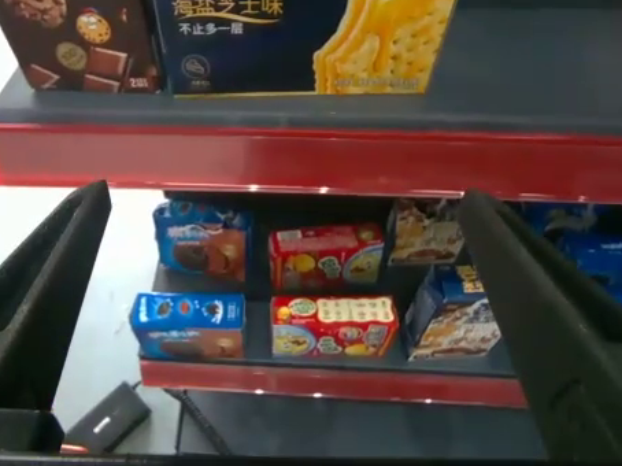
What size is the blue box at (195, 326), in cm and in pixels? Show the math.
Physical span ~ 12.1 cm
Endpoints: (132, 326), (243, 326)
Apparent span = 243 - 132 = 111 px
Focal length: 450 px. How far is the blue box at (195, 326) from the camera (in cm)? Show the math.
Distance = focal length * physical span / apparent span = 450 * 12.1 / 111 = 49.1 cm
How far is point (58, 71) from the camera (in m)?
0.252
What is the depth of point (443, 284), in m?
0.443
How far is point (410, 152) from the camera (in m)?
0.241
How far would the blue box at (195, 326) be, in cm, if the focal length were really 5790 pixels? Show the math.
Distance = focal length * physical span / apparent span = 5790 * 12.1 / 111 = 631.2 cm
